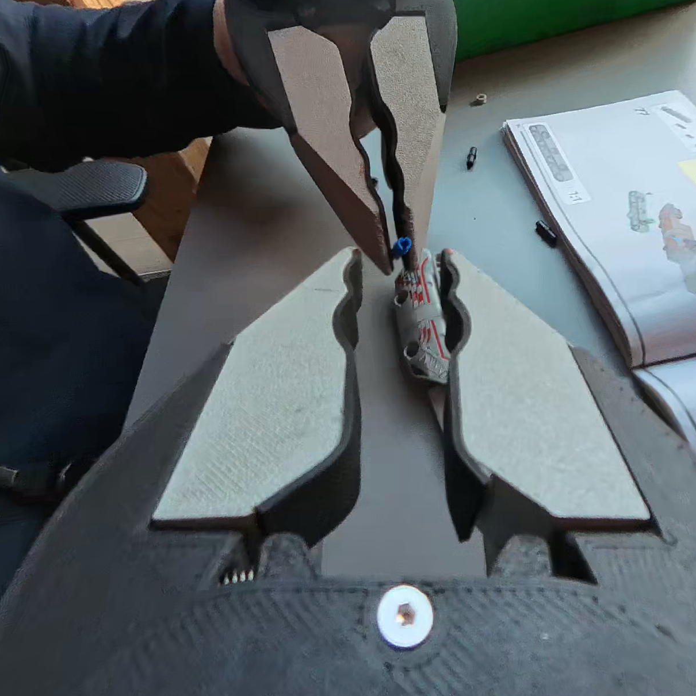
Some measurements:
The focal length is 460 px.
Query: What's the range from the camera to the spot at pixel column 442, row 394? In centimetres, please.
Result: 20.9 centimetres
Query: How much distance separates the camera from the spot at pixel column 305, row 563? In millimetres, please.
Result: 62 millimetres
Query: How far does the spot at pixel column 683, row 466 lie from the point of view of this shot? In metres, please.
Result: 0.067 metres
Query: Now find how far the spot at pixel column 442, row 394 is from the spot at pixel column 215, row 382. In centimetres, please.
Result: 13.8 centimetres
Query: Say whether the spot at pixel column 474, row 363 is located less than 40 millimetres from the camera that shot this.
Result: no
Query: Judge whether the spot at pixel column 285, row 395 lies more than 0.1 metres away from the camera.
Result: no
